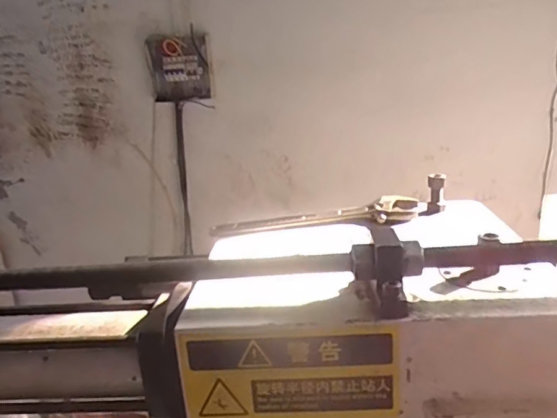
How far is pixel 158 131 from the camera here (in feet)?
5.849

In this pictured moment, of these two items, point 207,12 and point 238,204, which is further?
point 238,204

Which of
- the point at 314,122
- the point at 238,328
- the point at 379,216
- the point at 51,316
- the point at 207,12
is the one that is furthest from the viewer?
the point at 314,122

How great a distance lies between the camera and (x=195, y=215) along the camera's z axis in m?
1.862

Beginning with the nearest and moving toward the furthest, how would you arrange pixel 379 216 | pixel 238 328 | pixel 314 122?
pixel 238 328
pixel 379 216
pixel 314 122

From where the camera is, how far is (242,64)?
1.703 m

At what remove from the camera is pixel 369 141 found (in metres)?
1.820

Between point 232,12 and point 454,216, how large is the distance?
1232 millimetres

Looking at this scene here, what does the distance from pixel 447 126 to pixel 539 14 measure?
0.448 metres

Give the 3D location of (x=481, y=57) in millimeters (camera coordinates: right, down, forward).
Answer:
(702, -526, 1716)

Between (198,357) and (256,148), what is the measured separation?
1.373m

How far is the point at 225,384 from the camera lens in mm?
469

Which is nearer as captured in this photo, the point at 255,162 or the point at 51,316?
the point at 51,316

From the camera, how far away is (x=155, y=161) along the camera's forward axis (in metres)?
1.762

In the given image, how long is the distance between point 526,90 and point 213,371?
1635mm

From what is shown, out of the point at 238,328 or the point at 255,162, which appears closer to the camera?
the point at 238,328

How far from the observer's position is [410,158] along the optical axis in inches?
71.27

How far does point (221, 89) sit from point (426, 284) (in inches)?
53.64

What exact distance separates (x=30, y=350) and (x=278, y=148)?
1.354 meters

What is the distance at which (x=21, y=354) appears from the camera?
53.4 cm

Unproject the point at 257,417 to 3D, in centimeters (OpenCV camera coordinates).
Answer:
(-2.0, 20.1, 47.7)

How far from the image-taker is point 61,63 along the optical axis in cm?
175.5

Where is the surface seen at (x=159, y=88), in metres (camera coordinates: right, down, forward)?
(-0.411, -0.419, 1.717)
